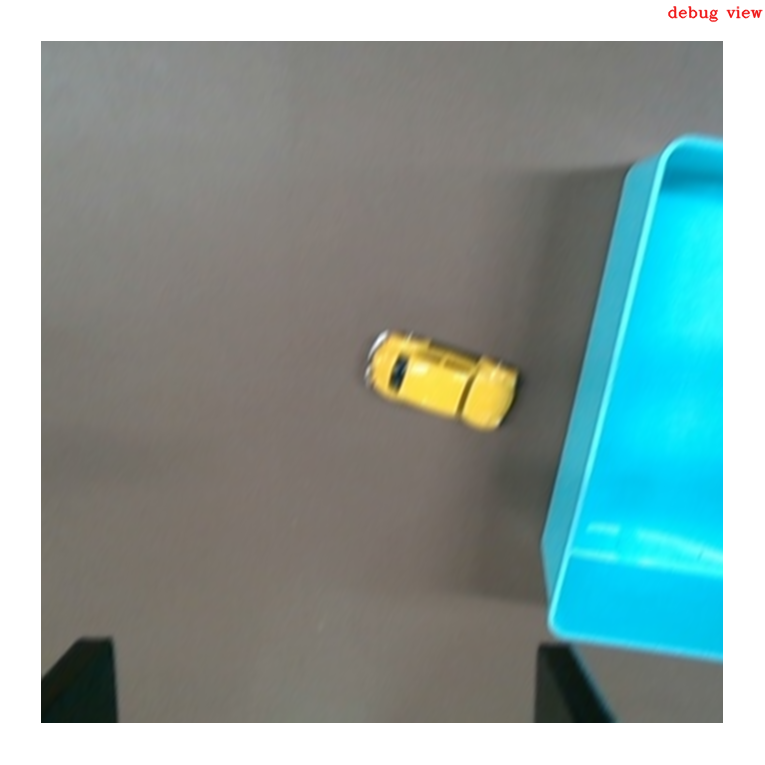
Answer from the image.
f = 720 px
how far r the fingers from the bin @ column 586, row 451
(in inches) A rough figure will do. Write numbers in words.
eleven inches

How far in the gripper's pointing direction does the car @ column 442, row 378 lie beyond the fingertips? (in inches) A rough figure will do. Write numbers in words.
thirteen inches

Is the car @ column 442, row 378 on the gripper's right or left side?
right

